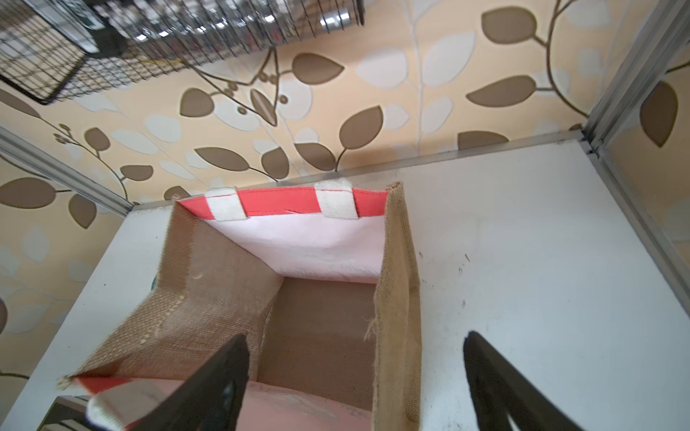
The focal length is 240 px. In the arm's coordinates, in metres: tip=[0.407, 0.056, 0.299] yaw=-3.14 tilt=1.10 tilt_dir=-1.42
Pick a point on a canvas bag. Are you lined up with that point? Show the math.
Canvas bag: at (264, 250)
Where the gripper would land if lowered vertically: (382, 365)
Offset right in the picture ≈ -0.164 m
Offset up in the picture ≈ 0.132 m
Picture right, in the arm's axes = (cos(yaw), sin(yaw)) = (cos(-3.14), sin(-3.14)) = (-1.000, -0.002)
Picture up, in the arm's axes = (-sin(yaw), cos(yaw)) = (0.002, -1.000)
Move = offset right * picture right + offset up * picture up = -0.164 * (-1.000, -0.002) + 0.132 * (0.002, -1.000) = (0.164, -0.132) m
Target = tip + move = (0.407, 0.056) + (0.164, -0.132) = (0.571, -0.076) m
Distance to move = sqrt(0.164^2 + (-0.132)^2) = 0.211 m
Lined up (within 0.02 m)? 0.211 >= 0.02, so no
